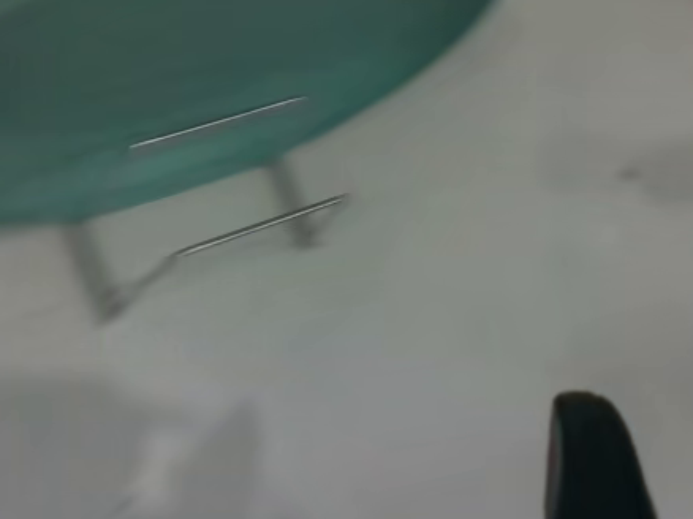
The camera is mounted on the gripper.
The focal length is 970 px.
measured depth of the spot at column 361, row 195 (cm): 42
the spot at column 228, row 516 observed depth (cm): 39
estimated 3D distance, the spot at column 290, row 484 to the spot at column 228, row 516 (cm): 3
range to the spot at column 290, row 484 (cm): 39
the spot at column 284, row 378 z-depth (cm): 40
